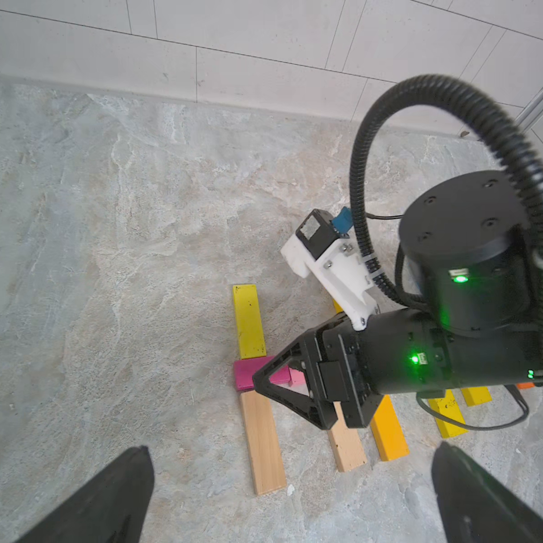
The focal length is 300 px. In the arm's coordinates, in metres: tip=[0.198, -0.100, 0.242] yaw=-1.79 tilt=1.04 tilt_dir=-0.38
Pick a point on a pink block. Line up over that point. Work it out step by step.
Pink block: at (244, 370)
Spot straight below the gripper: (228, 475)
Error right in the picture ≈ 0.006 m
Error up in the picture ≈ 0.092 m
Picture right, in the arm's axes = (cos(yaw), sin(yaw)) = (cos(-1.79), sin(-1.79)) = (-0.217, -0.976)
Picture up, in the arm's axes = (-sin(yaw), cos(yaw)) = (0.976, -0.217)
Move = error right * picture right + error up * picture up = 0.006 * (-0.217, -0.976) + 0.092 * (0.976, -0.217) = (0.088, -0.026) m
New position = tip + move = (0.198, -0.100) + (0.088, -0.026) = (0.286, -0.126) m
Distance to move = sqrt(0.088^2 + (-0.026)^2) = 0.092 m
Lined up before moving (within 0.02 m)? 0.092 >= 0.02, so no
